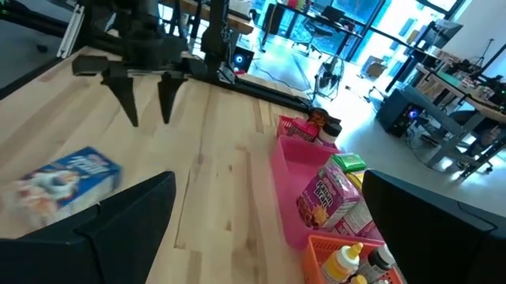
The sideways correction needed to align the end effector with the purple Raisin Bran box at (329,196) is 12.1 cm right.
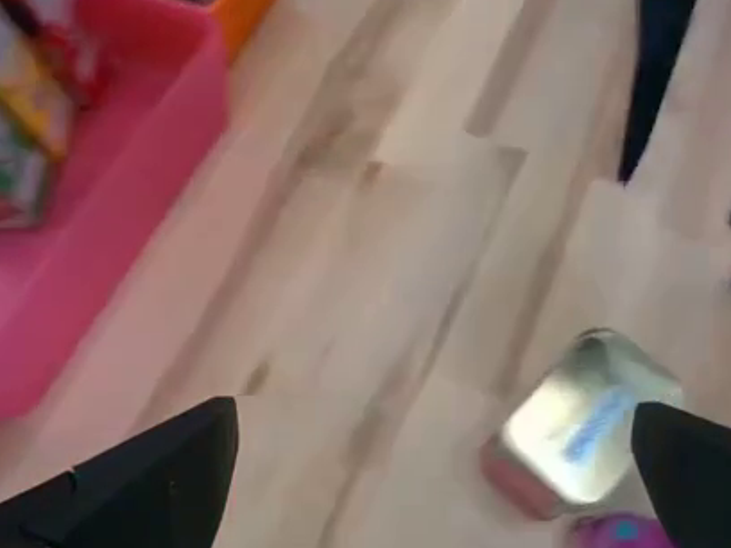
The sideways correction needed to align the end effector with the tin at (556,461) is 5.5 cm right.
